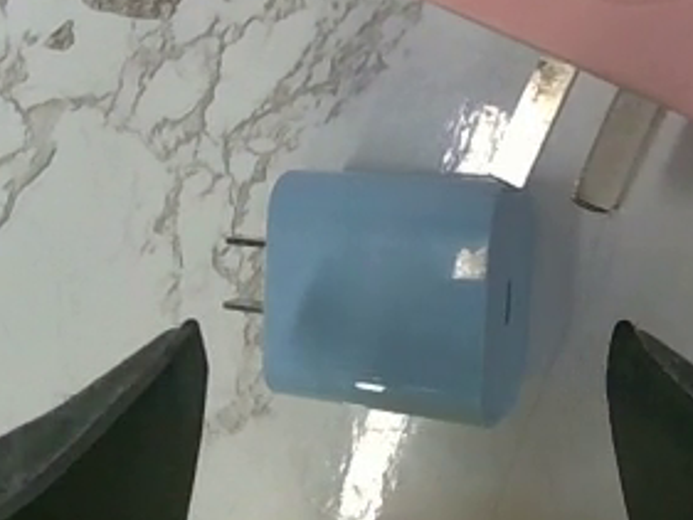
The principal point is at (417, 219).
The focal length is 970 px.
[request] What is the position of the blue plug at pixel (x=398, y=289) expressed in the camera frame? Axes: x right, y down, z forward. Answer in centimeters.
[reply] (-0.3, 1.2, 16.2)
